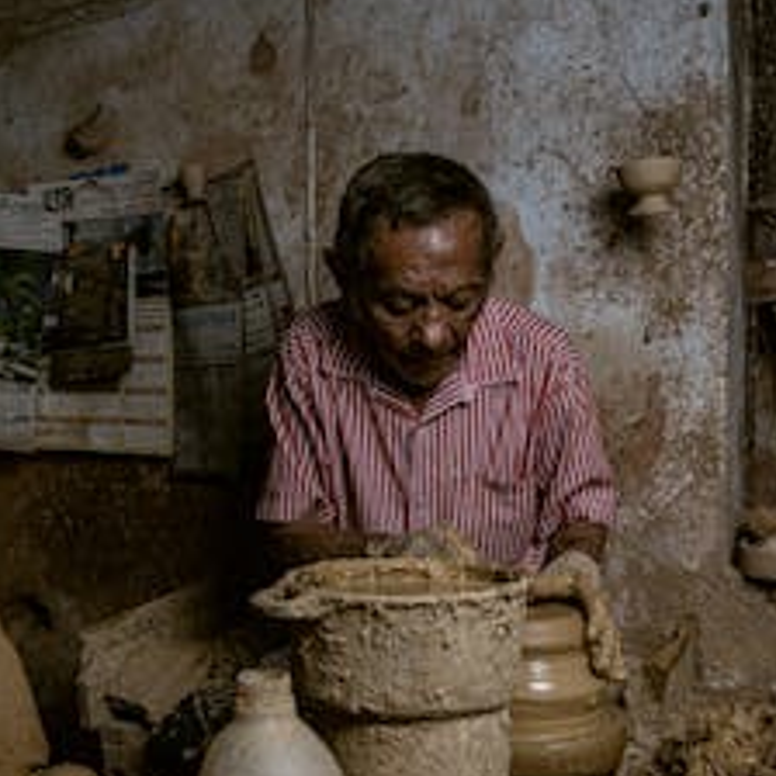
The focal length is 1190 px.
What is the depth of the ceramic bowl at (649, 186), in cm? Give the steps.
Endpoints: (616, 175), (681, 175)
Real span ≈ 16.9 cm
Span in the image = 681 - 616 = 65 px
Distance from the camera = focal length × real span / span in the image = 1190 × 16.9 / 65 = 309.4 cm
